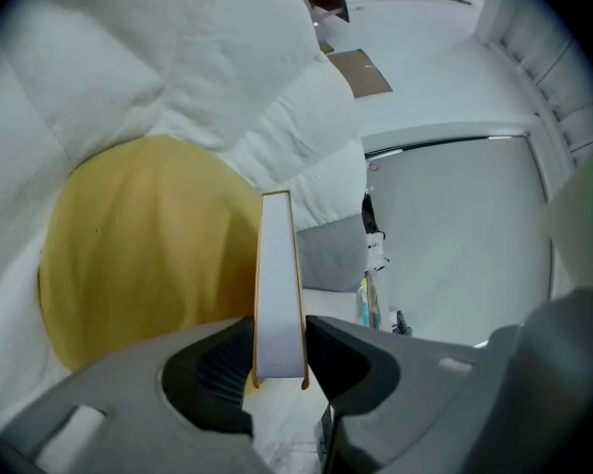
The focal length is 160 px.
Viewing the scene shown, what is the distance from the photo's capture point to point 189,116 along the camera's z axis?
5.49 inches

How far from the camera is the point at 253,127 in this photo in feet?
0.784

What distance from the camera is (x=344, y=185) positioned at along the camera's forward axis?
427mm

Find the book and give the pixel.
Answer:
(278, 290)

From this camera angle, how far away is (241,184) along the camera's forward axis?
0.789 feet

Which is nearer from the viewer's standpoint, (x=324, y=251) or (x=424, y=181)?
(x=324, y=251)

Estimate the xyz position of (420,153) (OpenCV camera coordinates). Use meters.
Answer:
(0.963, -0.640, 0.972)

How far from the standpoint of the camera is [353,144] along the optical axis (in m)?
0.409

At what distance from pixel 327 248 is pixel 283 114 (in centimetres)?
33.5

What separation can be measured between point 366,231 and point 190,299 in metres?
0.999

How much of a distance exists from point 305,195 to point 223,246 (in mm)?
281

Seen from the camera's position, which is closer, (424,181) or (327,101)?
(327,101)

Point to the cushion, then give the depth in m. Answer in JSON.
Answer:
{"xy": [139, 247], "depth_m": 0.082}

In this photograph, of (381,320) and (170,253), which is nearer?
(170,253)

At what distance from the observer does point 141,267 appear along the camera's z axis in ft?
0.263

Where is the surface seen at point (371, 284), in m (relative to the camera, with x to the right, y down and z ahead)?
(0.268, 0.169, 0.522)

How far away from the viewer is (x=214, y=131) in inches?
7.24

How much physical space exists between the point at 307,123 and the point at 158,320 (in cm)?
37.9

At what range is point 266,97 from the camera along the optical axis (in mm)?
209
